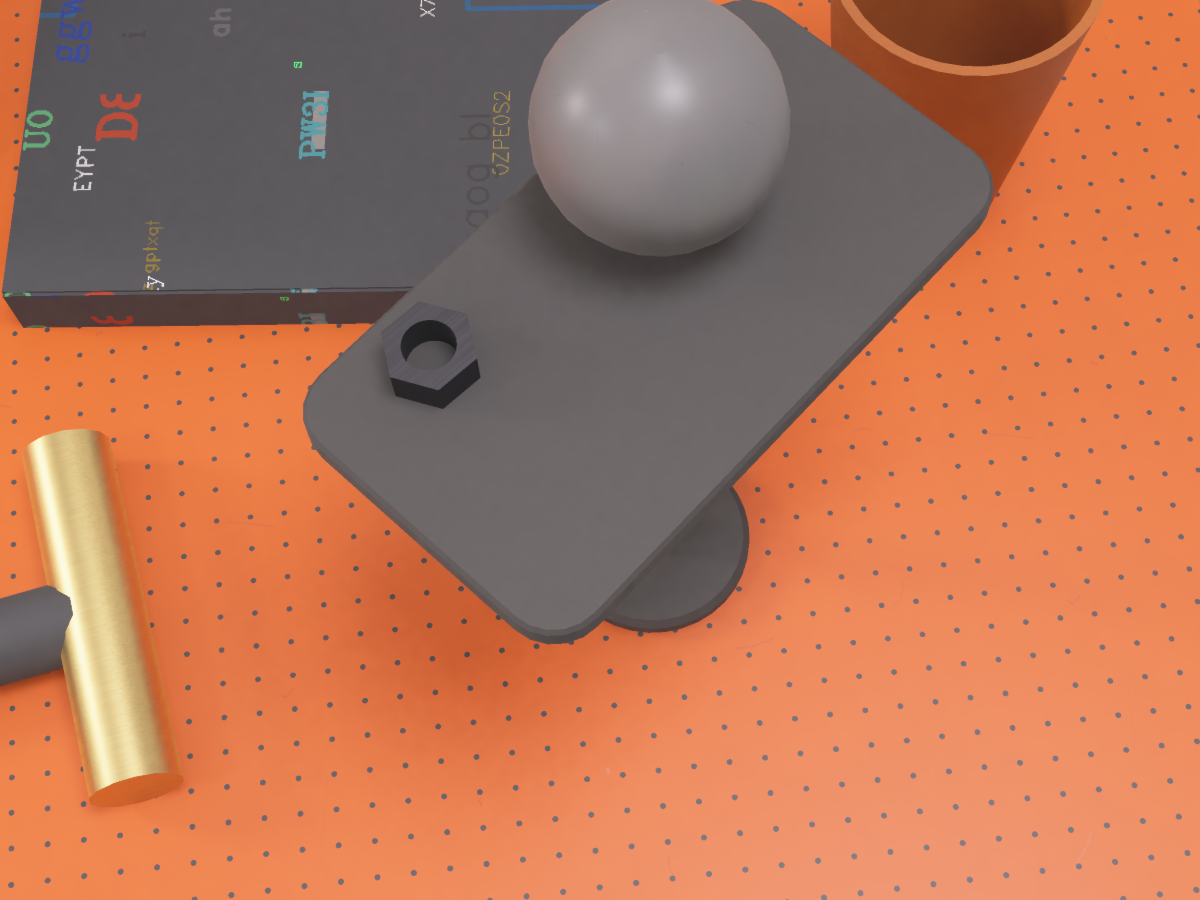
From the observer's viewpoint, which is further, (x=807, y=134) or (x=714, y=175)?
(x=807, y=134)

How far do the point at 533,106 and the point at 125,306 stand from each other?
0.239m

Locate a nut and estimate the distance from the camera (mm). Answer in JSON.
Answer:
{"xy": [419, 332], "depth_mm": 413}

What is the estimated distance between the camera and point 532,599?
0.394m

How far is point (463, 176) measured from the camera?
597 mm

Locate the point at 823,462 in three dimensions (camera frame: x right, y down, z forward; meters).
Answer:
(0.069, 0.004, 0.581)

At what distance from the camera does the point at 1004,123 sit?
0.532 metres

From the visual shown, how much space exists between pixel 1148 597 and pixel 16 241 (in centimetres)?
36.7

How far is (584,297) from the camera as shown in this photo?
1.384ft

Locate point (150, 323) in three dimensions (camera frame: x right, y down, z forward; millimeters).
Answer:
(-145, -41, 602)

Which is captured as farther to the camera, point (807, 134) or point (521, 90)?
point (521, 90)

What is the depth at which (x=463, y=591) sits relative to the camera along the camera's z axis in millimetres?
567

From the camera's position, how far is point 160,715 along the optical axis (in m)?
0.533

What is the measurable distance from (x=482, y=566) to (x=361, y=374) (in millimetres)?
53

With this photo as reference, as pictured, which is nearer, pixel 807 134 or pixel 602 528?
pixel 602 528

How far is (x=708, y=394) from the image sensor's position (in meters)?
0.412

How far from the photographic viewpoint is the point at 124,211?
0.595m

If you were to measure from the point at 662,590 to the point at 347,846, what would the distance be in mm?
118
